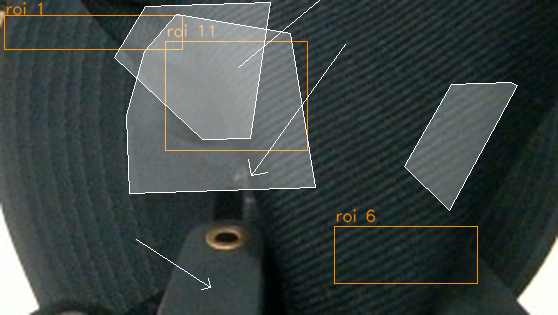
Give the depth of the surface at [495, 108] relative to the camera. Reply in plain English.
About 6.4cm.
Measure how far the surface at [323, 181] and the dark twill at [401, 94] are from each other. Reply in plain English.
They're about 1.5cm apart.
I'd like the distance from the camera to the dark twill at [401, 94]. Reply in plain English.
The dark twill at [401, 94] sits about 6.4cm away.
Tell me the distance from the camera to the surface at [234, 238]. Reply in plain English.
I'd estimate 8.2cm.
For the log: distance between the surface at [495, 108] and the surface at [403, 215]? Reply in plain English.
They're about 1.8cm apart.
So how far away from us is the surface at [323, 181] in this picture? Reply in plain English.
It's roughly 6.6cm from the lens.
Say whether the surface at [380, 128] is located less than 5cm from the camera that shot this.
no
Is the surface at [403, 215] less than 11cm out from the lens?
yes
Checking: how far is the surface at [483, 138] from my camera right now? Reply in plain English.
The surface at [483, 138] sits about 6.4cm away.
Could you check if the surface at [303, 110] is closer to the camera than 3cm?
no
